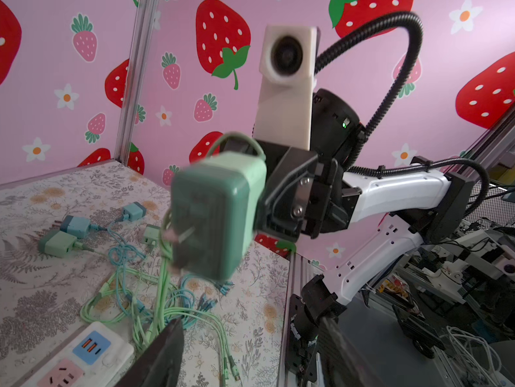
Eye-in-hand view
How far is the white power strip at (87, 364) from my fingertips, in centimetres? 34.1
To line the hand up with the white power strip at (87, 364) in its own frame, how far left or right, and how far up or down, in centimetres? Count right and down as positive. [-22.4, 22.8]
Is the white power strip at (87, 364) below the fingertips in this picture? yes
